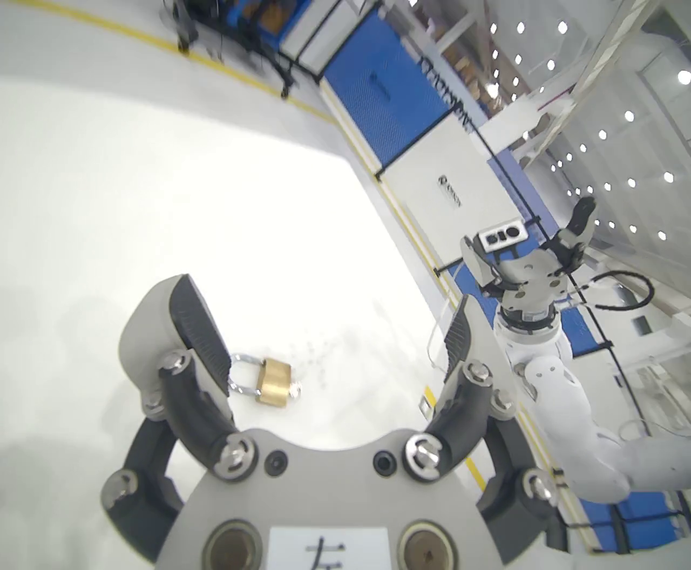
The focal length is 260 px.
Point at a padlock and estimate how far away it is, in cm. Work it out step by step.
Location: (277, 386)
Edges: (261, 402), (268, 358)
Size in the image = sqrt((268 - 261)^2 + (402 - 358)^2) = 45 px
Actual size ≈ 4.4 cm
Distance from the camera = focal length * actual size / size in the image = 260 * 4.4 / 45 = 25.4 cm
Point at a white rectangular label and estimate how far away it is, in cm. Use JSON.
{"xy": [293, 547], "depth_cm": 4.6}
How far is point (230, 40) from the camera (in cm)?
190.9
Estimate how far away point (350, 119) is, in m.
3.065
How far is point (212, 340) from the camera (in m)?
0.100
